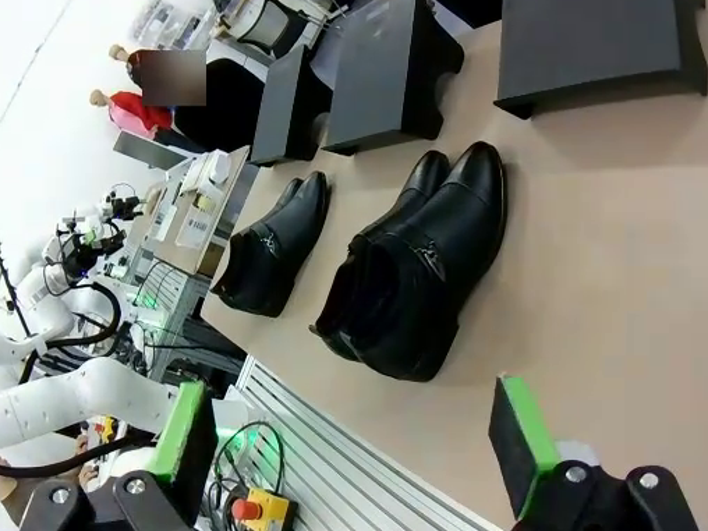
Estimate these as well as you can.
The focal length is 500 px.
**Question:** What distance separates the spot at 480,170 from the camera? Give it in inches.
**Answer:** About 20.4 inches from the camera.

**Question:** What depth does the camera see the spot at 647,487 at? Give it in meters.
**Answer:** About 0.101 meters.

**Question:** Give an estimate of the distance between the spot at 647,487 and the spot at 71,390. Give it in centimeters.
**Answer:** Roughly 97.3 centimeters.

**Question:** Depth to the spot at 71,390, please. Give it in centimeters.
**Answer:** Roughly 83.7 centimeters from the viewpoint.

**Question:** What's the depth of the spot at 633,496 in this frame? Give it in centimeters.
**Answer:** That's 10.1 centimeters.

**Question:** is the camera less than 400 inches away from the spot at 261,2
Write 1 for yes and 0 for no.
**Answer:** 1

